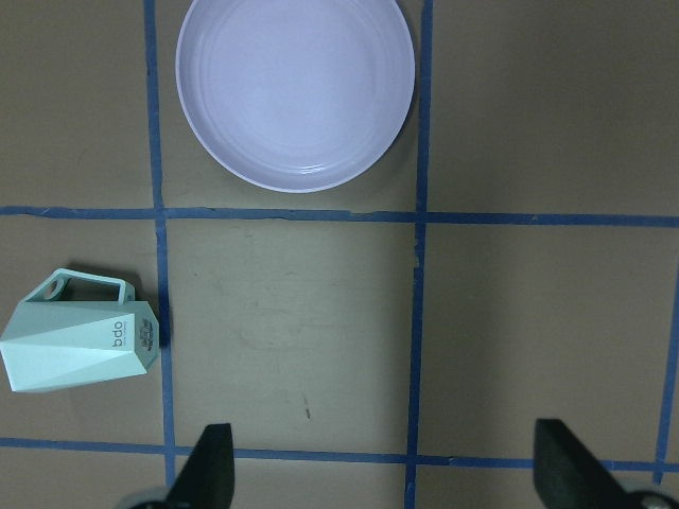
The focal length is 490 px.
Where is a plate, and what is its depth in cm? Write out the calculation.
Location: (295, 87)
Opposite edges: (179, 96), (412, 96)
Span in the image = 412 - 179 = 233 px
Actual span: about 19.5 cm
Distance from the camera = focal length * actual span / span in the image = 490 * 19.5 / 233 = 41.0 cm
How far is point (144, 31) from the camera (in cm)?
43.0
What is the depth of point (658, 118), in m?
0.426
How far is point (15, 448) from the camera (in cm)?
49.7
